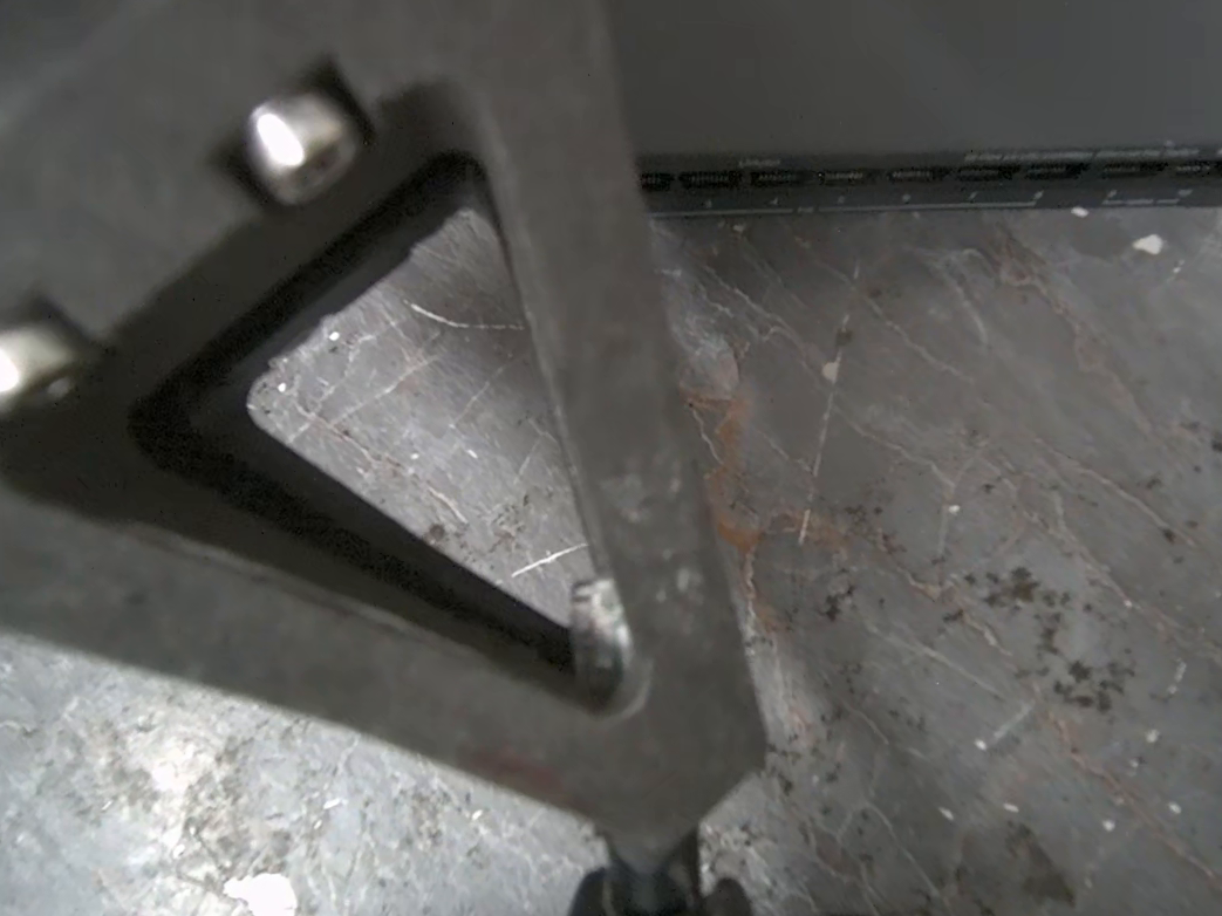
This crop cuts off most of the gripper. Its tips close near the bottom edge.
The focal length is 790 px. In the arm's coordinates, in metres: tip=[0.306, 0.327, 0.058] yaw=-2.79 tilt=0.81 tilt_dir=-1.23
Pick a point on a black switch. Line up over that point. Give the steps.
Black switch: at (932, 2)
Spot straight below the gripper: (660, 913)
Offset right in the image ≈ 0.058 m
Offset up in the image ≈ 0.156 m
Image right, in the arm's axes = (cos(yaw), sin(yaw)) = (cos(-2.79), sin(-2.79)) = (-0.939, -0.344)
Image up, in the arm's axes = (-sin(yaw), cos(yaw)) = (0.344, -0.939)
Move = offset right × image right + offset up × image up = 0.058 × (-0.939, -0.344) + 0.156 × (0.344, -0.939) = (-0.001, -0.166) m
Goal = tip + move = (0.306, 0.327) + (-0.001, -0.166) = (0.305, 0.161) m
Distance to move = √((-0.001)² + (-0.166)²) = 0.166 m
Lined up already (within 0.02 m)? 0.166 ≥ 0.02, so no
